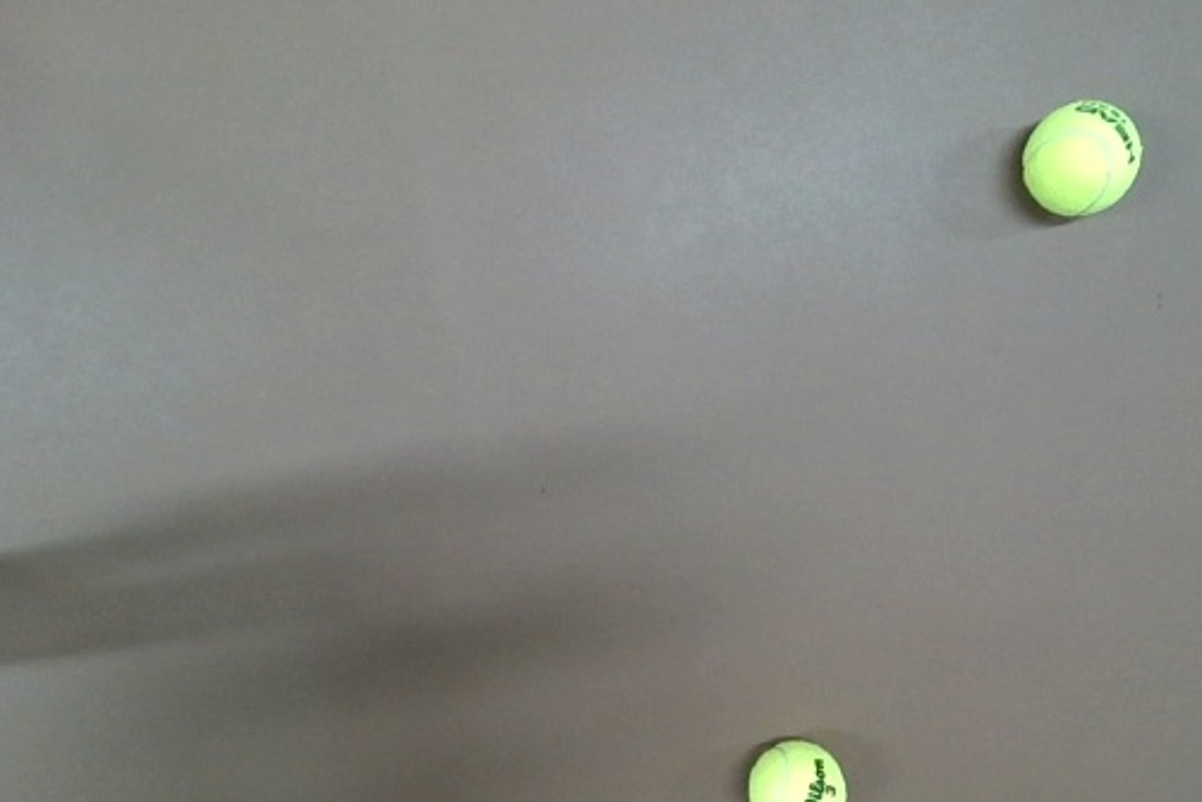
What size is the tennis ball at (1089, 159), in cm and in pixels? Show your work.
Actual size ≈ 6.6 cm
Edge pixels: (1023, 159), (1140, 159)
Size in pixels = 1140 - 1023 = 117 px
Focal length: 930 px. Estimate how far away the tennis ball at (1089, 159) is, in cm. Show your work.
Depth = focal length · actual size / size in pixels = 930 · 6.6 / 117 = 52.5 cm
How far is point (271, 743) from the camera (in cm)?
68.1
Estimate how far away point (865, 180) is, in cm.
59.9
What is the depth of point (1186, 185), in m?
0.60
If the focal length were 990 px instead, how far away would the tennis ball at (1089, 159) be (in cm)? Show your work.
Depth = focal length · actual size / size in pixels = 990 · 6.6 / 117 = 55.8 cm
